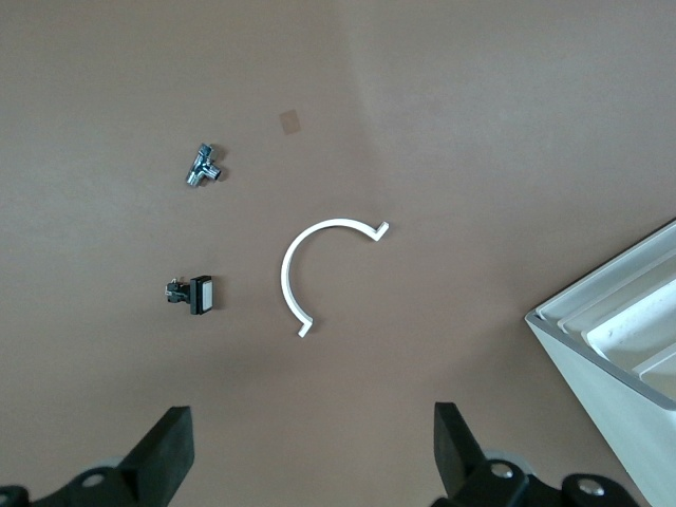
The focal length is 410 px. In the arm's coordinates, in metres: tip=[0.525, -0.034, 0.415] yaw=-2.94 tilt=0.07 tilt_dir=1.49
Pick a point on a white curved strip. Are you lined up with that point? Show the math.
White curved strip: pixel (336, 222)
Spot straight below the gripper: (340, 256)
Error right in the picture ≈ -0.005 m
Error up in the picture ≈ 0.048 m
Picture right, in the arm's axes = (cos(yaw), sin(yaw)) = (cos(-2.94), sin(-2.94)) = (-0.980, -0.200)
Picture up, in the arm's axes = (-sin(yaw), cos(yaw)) = (0.200, -0.980)
Move = error right × picture right + error up × picture up = -0.005 × (-0.980, -0.200) + 0.048 × (0.200, -0.980) = (0.015, -0.046) m
Goal = tip + move = (0.525, -0.034) + (0.015, -0.046) = (0.540, -0.080) m
Length of the move = √(0.015² + (-0.046)²) = 0.048 m
Lined up (within 0.02 m)? 0.048 ≥ 0.02, so no
